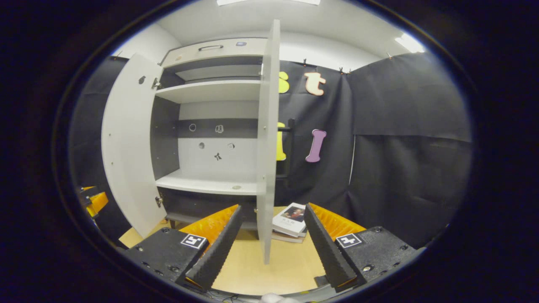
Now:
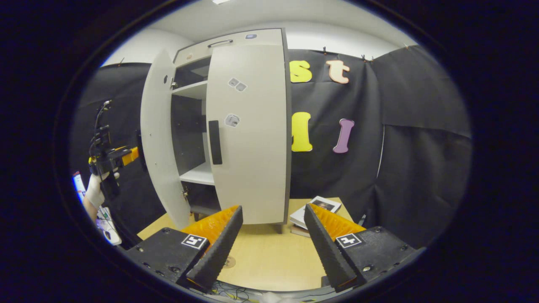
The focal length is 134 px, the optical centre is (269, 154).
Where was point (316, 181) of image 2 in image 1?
[288, 190]
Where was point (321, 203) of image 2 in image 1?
[297, 209]
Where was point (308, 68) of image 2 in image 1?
[286, 79]
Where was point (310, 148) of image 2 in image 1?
[283, 157]
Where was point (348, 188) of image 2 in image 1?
[322, 195]
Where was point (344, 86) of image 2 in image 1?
[318, 97]
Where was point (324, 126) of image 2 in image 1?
[297, 136]
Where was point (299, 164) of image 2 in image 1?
hidden
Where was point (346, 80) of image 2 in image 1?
[321, 92]
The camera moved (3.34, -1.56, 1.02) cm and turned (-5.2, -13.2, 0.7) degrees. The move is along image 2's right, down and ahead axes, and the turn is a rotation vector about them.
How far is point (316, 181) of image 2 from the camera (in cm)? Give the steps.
Same point in image 1: (288, 190)
Lens distortion: too large to triangulate
Estimated depth ≈ 99.2 cm
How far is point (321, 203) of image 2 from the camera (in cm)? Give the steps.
Same point in image 1: (297, 209)
Lens distortion: too large to triangulate
Estimated depth ≈ 66.6 cm
